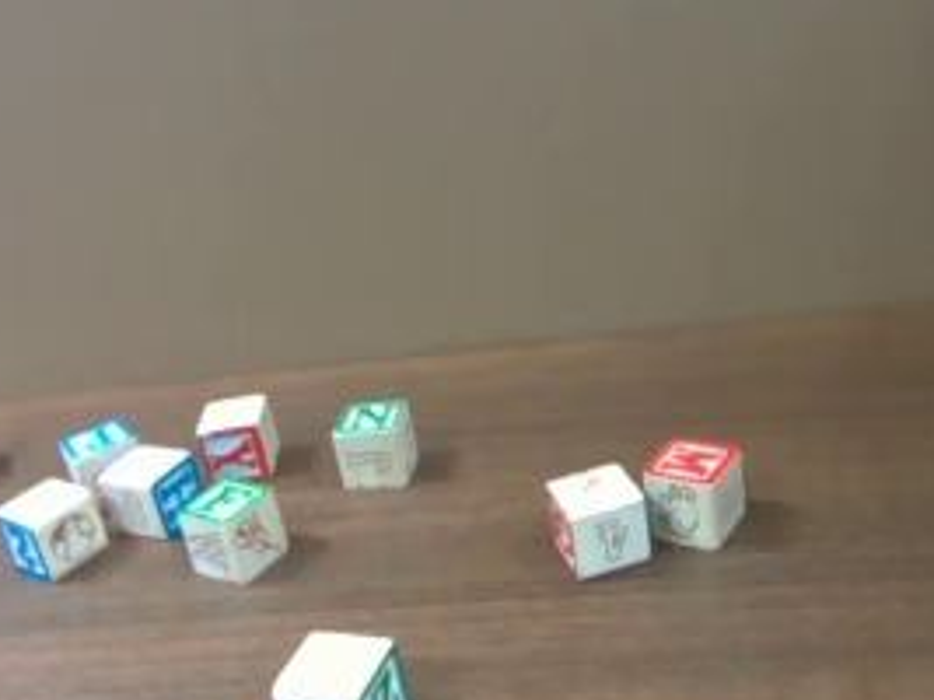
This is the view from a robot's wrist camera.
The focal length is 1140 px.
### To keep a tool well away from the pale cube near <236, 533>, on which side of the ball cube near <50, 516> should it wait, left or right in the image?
left

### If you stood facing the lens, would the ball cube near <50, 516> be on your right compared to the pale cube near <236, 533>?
yes

